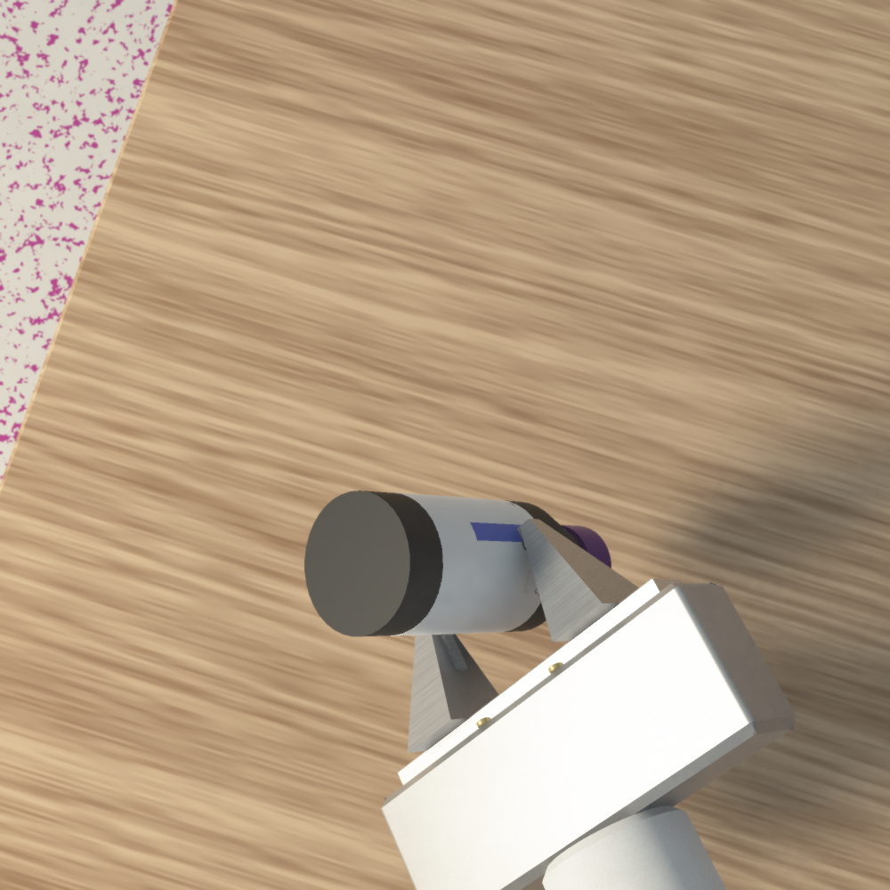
how much farther the surface at <511, 93> is than the bottle at <428, 564>: 6.7 inches
distance the surface at <648, 681> to the bottle at <428, 564>: 2.9 inches
the surface at <659, 799> distance from viewpoint: 18.0 inches
dist the surface at <524, 812> to the surface at <659, 799>: 1.8 inches
nearer item, the surface at <521, 304> vs the surface at <648, 681>: the surface at <648, 681>
the surface at <661, 276> to the surface at <524, 812> depth separation: 5.6 inches
